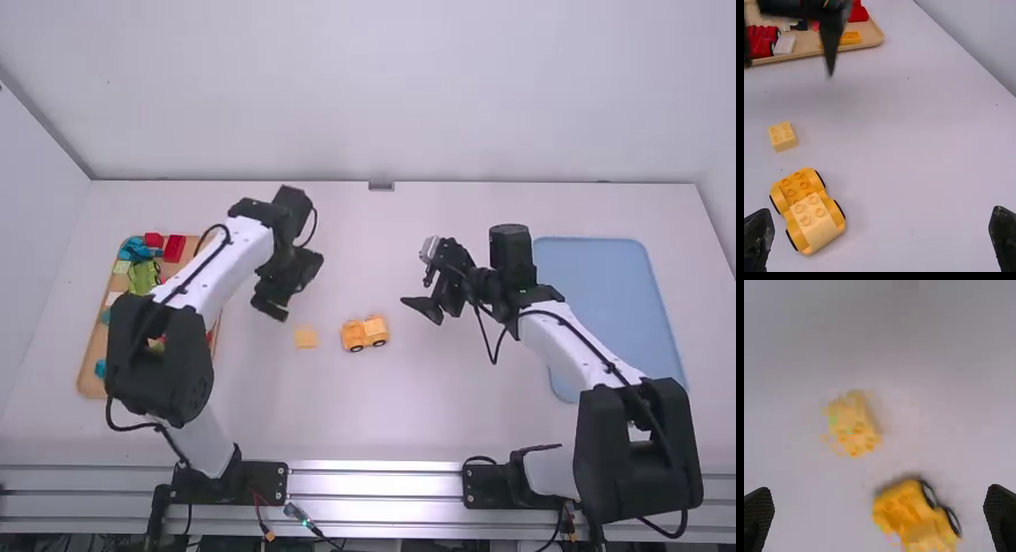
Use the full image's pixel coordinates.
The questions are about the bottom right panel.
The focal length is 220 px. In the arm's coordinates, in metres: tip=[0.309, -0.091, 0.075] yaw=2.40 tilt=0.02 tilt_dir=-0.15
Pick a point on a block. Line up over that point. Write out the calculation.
Block: at (854, 424)
Where the gripper would land: (881, 402)
Offset right in the image ≈ -0.022 m
Offset up in the image ≈ -0.013 m
Image right, in the arm's axes = (cos(yaw), sin(yaw)) = (cos(2.40), sin(2.40)) = (-0.737, 0.675)
Image up, in the arm's axes = (-sin(yaw), cos(yaw)) = (-0.675, -0.737)
Move = offset right × image right + offset up × image up = -0.022 × (-0.737, 0.675) + (-0.013) × (-0.675, -0.737) = (0.025, -0.005) m
New position = tip + move = (0.309, -0.091) + (0.025, -0.005) = (0.334, -0.096) m
Length of the move = √(0.025² + (-0.005)²) = 0.025 m
Already lined up (within 0.02 m)? 0.025 ≥ 0.02, so no
